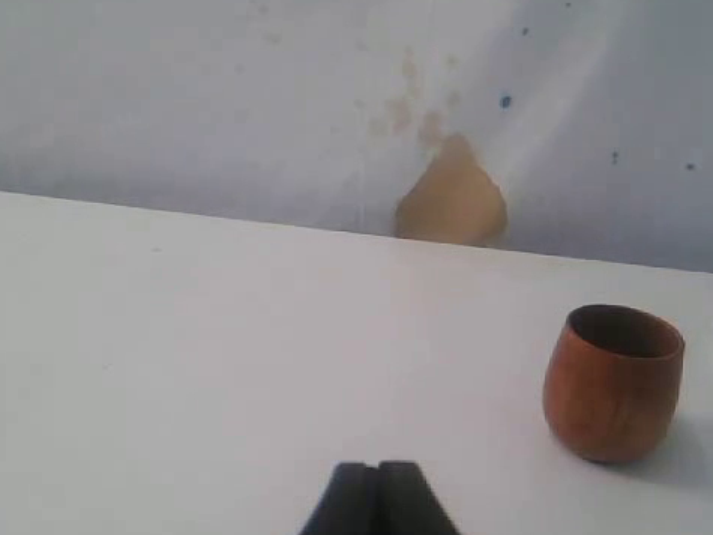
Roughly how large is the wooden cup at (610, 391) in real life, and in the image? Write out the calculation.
Actual size ≈ 8.1 cm
Edges: (593, 462), (631, 309)
Apparent size = √((631 − 593)² + (462 − 309)²) = 158 px
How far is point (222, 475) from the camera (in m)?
0.344
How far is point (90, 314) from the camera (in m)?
0.469
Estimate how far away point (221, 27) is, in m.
0.575
